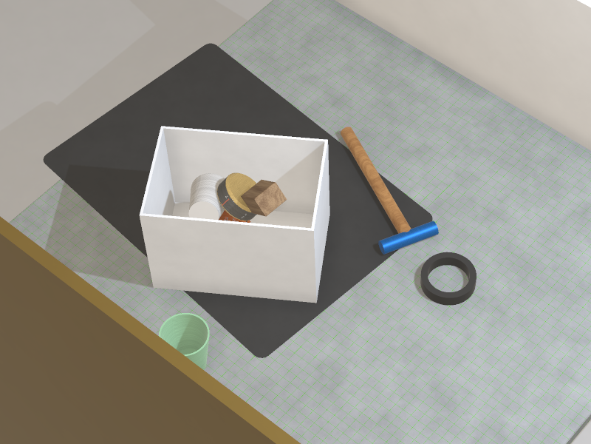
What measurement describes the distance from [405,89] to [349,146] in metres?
0.196

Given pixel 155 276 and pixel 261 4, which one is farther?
pixel 261 4

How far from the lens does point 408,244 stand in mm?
2739

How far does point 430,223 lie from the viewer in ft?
9.024

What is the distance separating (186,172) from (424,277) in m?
0.478

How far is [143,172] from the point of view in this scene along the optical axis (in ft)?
9.439

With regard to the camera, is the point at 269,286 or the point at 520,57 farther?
the point at 520,57

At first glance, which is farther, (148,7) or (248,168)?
(148,7)

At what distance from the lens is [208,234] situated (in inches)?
100.71

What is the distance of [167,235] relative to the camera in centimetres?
257.6

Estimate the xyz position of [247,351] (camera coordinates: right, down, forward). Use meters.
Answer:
(-0.084, 0.229, 2.628)

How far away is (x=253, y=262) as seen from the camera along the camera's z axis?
8.553 ft

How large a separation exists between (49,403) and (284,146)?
2.001 ft

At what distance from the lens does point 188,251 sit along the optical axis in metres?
2.606

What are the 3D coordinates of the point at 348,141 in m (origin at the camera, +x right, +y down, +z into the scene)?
(0.102, -0.155, 2.878)

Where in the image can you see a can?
[233,194]

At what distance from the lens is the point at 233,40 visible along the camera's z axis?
307.7cm

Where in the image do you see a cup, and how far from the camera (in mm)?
(205, 197), 2624 mm

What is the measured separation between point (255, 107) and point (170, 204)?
31.0cm
